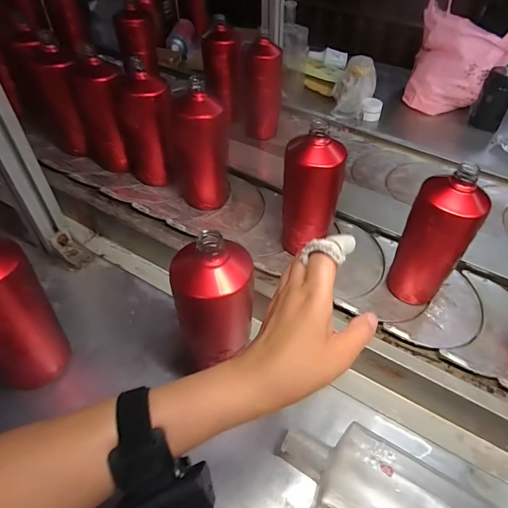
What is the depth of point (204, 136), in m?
0.581
